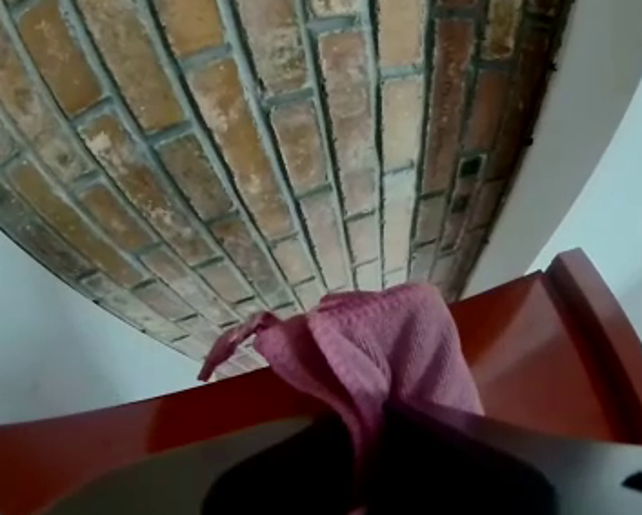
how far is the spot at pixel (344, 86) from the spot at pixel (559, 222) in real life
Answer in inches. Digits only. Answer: 12.0
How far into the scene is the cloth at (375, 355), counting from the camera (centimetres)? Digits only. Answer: 10.5
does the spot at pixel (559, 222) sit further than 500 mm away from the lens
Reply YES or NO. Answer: NO
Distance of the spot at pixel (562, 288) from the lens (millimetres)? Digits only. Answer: 125
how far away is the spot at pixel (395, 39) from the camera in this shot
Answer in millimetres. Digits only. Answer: 217
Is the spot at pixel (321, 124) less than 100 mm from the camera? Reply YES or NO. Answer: NO
